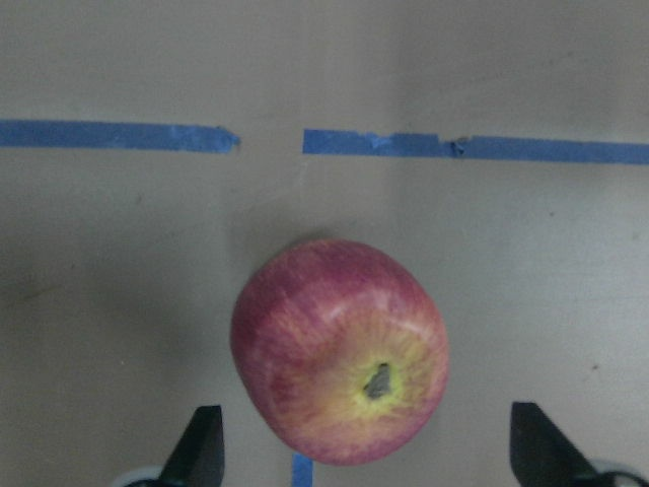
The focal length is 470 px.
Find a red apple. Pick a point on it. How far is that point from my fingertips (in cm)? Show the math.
Where the fingertips would meet: pixel (363, 414), depth ≈ 16.0 cm
Red apple: pixel (339, 342), depth ≈ 14.6 cm
Forward = object depth - fingertip depth = 14.6 - 16.0 = -1.4 cm
Right of the fingertips ≈ -0.9 cm
Down from the fingertips ≈ -2.7 cm
Distance = sqrt(forward^2 + right^2 + down^2) = sqrt((-1.4)^2 + (-0.9)^2 + (-2.7)^2) = 3.2 cm
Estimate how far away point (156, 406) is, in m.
0.203
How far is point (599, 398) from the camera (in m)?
0.245
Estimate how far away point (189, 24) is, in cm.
17.7
